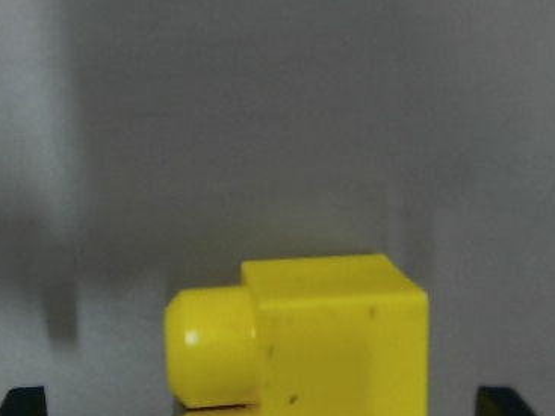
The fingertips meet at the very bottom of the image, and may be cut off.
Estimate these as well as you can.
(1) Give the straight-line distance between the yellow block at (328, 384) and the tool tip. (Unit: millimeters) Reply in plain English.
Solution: Distance from the claw tips to the yellow block at (328, 384) is estimated at 17 mm.
